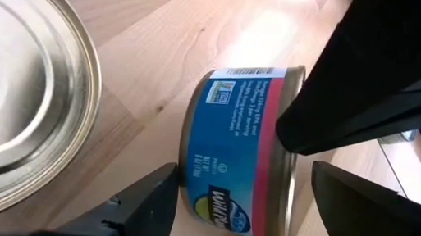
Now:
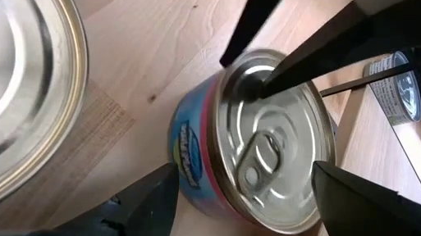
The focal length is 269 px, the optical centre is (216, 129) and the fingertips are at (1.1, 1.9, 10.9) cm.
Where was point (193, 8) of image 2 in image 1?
[200, 31]
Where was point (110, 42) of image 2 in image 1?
[123, 64]
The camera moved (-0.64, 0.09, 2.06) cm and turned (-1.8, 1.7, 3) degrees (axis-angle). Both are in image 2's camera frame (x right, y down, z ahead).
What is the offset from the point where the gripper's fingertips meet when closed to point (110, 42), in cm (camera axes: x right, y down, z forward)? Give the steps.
Match in image 1: (123, 64)
Lens distortion: small, but there's too little parallax to triangulate reliably
Depth ≈ 12.5 cm
Right of the camera = (x - centre x) · depth / focal length = (110 - 216) · 12.5 / 269 = -4.9 cm
Down from the camera = (y - centre y) · depth / focal length = (42 - 129) · 12.5 / 269 = -4.0 cm
From the fingertips = (right, down, depth) - fingertips = (-4.9, -4.0, 12.5) - (1.1, 1.9, 10.9) = (-6.0, -5.9, 1.6) cm
Between the fingers? no
